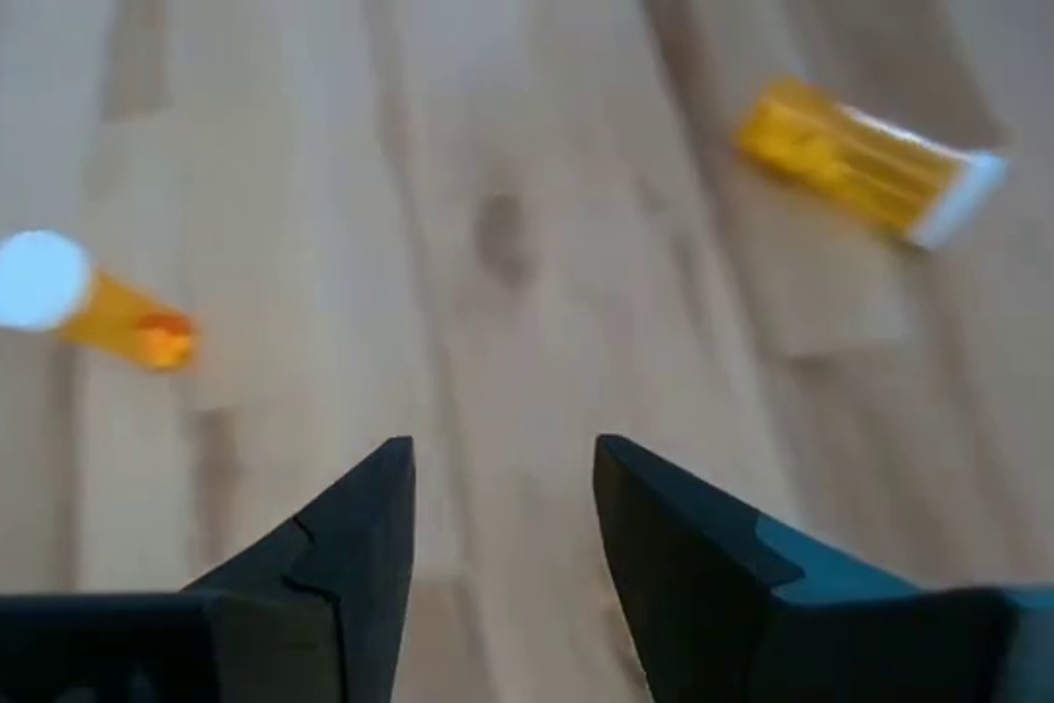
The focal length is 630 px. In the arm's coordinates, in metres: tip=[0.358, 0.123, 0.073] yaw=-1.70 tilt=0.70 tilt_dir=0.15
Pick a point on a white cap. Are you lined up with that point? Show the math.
White cap: at (34, 276)
Where the gripper would land if lowered straight down: (552, 496)
Offset right in the picture ≈ -0.126 m
Offset up in the picture ≈ 0.051 m
Picture right, in the arm's axes = (cos(yaw), sin(yaw)) = (cos(-1.70), sin(-1.70)) = (-0.129, -0.992)
Picture up, in the arm's axes = (-sin(yaw), cos(yaw)) = (0.992, -0.129)
Move = offset right × picture right + offset up × picture up = -0.126 × (-0.129, -0.992) + 0.051 × (0.992, -0.129) = (0.067, 0.118) m
Target = tip + move = (0.358, 0.123) + (0.067, 0.118) = (0.425, 0.241) m
Distance to move = √(0.067² + 0.118²) = 0.136 m
Lined up (within 0.02 m)? 0.136 ≥ 0.02, so no
